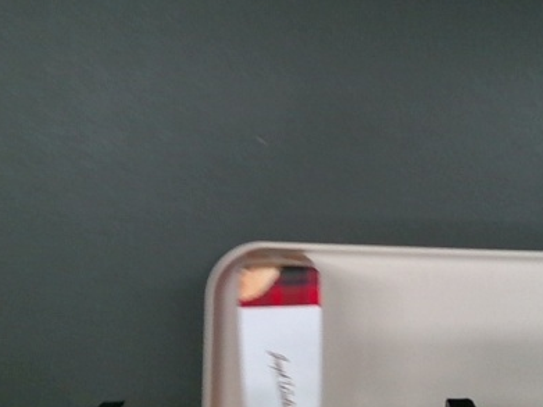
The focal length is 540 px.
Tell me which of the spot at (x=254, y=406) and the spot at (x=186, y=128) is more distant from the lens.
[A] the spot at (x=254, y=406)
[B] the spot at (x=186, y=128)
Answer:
B
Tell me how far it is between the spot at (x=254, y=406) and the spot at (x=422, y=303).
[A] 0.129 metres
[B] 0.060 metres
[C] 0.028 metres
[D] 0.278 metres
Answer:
A
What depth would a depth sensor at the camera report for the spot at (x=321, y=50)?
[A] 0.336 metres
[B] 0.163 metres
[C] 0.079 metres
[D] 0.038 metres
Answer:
A
